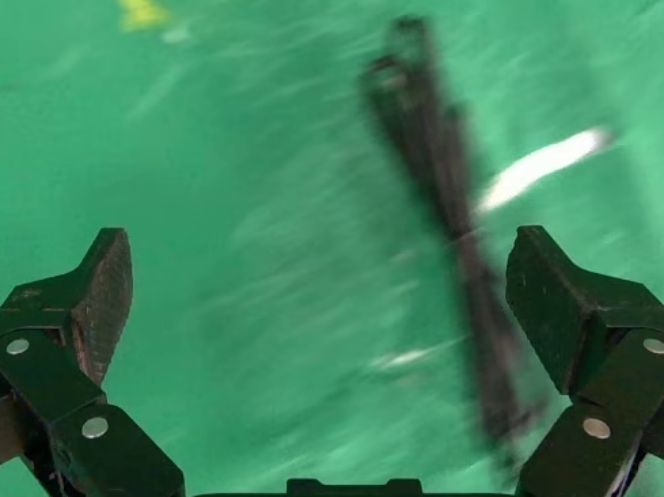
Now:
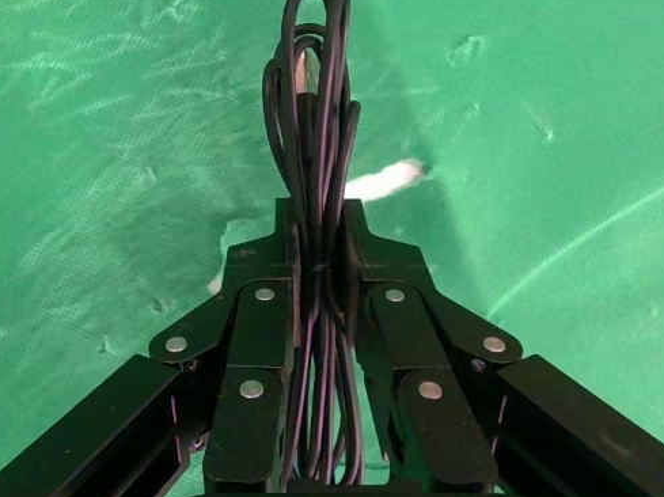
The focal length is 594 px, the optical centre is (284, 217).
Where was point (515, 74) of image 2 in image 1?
out of view
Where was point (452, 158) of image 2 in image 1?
[641, 124]
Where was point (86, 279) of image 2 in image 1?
[289, 252]
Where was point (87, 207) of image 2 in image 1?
[287, 184]
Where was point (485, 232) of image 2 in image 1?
out of view
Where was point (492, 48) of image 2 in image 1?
out of view
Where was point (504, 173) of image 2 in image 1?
out of view
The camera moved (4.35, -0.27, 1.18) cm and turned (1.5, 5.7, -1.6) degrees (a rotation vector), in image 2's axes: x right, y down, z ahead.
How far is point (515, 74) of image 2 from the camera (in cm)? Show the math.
In image 1: out of view, so can't triangulate
Depth ≈ 20.1 cm
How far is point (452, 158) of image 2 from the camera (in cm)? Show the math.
In image 1: (641, 124)
Lens distortion: small
With the camera's turn undone = (641, 124) rotated by (-1.5, -5.7, 1.6) degrees = (566, 153)
Disparity in x = 566 - 452 = 114 px
Pixels from centre = 566 - 284 = 282 px
Depth = (focal length × move right - pixels from centre × move ahead) / disparity = (594 × 4.35 - 282 × 1.18) / 114 = (2583.9 - 332.76) / 114 = 2251.14 / 114 = 19.7 cm
